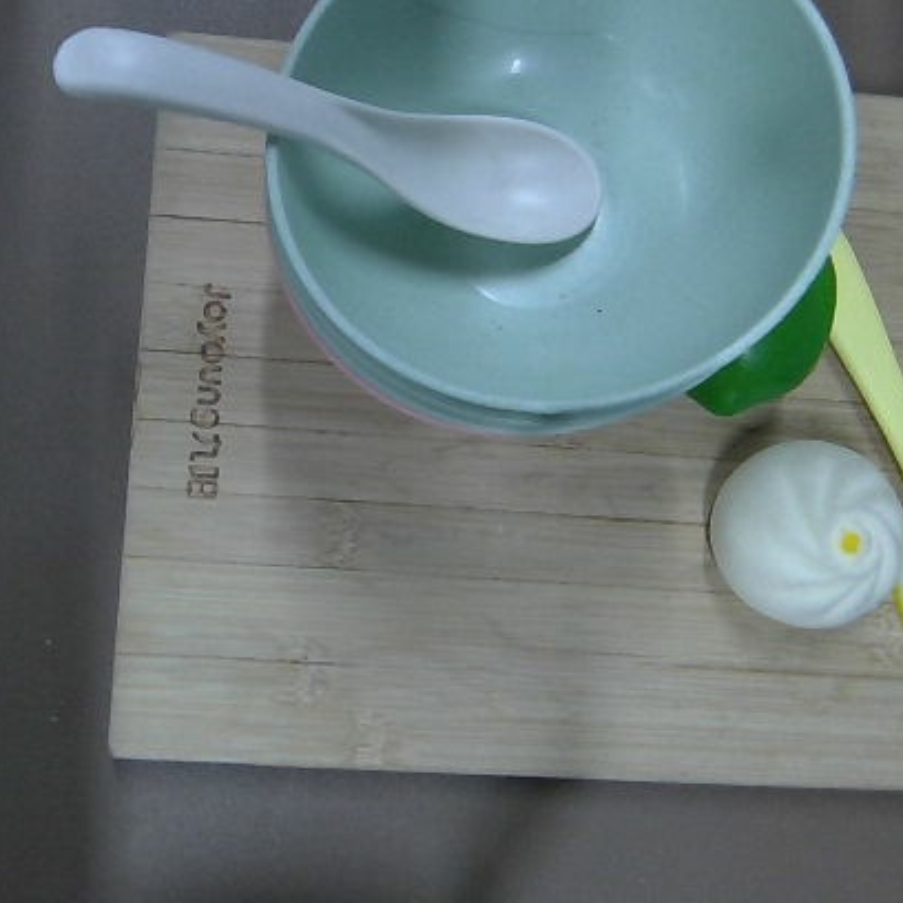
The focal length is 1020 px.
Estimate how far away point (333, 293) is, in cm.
26.4
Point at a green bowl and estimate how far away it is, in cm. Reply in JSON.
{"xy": [707, 129], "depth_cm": 27.4}
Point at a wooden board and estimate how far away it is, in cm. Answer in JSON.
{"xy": [485, 594], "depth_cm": 34.1}
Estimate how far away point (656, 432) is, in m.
0.349
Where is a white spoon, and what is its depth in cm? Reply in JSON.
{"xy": [330, 120], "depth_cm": 25.6}
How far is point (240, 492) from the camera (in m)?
0.336
